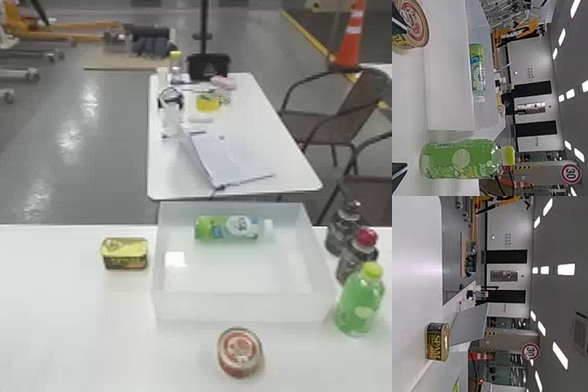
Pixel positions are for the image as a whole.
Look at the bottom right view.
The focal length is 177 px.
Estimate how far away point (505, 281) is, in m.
9.920
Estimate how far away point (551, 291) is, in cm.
582.2
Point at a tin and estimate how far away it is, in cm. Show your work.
Position in the image: (437, 341)
Opposite edges: (437, 323), (437, 360)
Apparent size = 360 − 323 = 37 px
Real size ≈ 9.7 cm
Distance from the camera = focal length × real size / apparent size = 177 × 9.7 / 37 = 46.4 cm
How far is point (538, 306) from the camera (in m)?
7.536
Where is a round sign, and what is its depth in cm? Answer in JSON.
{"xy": [530, 352], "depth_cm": 465.1}
